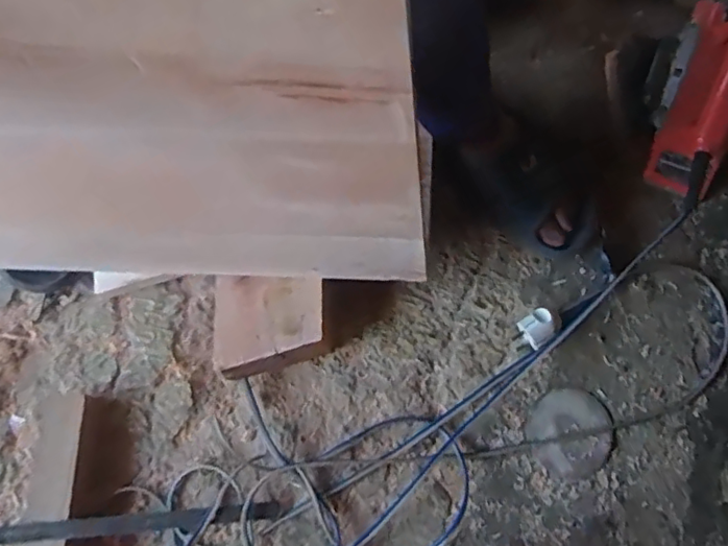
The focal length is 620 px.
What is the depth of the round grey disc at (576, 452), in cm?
66.1
